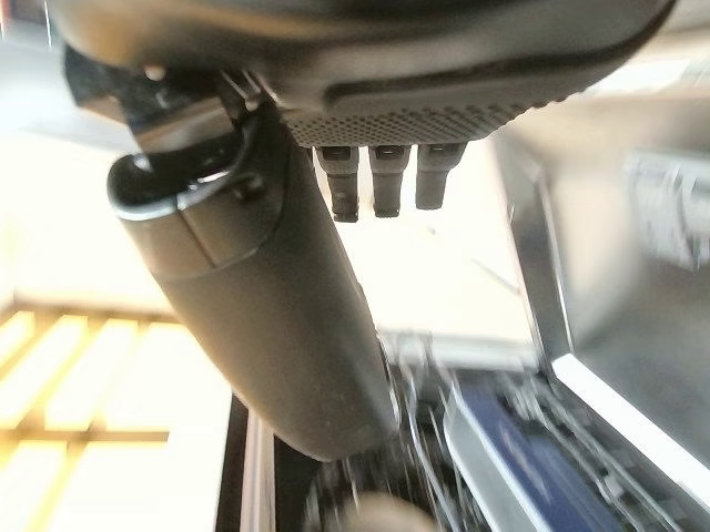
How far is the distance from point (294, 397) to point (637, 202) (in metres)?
0.329

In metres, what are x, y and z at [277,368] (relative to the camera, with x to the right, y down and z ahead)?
(-0.018, 0.021, 0.078)

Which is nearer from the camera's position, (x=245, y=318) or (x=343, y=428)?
(x=245, y=318)

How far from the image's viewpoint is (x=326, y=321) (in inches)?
3.02

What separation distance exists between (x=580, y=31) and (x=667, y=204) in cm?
29.7

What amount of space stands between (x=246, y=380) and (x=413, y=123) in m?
0.070

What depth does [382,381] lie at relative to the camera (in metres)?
0.103

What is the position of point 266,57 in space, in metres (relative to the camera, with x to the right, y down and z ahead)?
(-0.013, -0.033, 0.050)

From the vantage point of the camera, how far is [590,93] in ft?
0.929

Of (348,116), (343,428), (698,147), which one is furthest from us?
(698,147)

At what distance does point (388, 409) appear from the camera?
0.354 feet

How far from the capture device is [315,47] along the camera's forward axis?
0.048m

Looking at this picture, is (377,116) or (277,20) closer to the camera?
(277,20)

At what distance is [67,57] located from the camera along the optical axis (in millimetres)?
48

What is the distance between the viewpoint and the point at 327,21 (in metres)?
0.044

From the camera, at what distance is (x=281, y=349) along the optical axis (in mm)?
74

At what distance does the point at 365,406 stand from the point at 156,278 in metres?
0.064

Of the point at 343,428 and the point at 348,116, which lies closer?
the point at 348,116

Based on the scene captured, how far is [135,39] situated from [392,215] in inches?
5.02

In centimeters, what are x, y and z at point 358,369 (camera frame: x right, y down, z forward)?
(0.1, 2.4, 9.0)

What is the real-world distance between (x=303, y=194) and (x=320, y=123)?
1.7 cm

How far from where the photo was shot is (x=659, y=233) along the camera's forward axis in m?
0.272

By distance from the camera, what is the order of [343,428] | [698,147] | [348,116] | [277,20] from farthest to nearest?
1. [698,147]
2. [343,428]
3. [348,116]
4. [277,20]
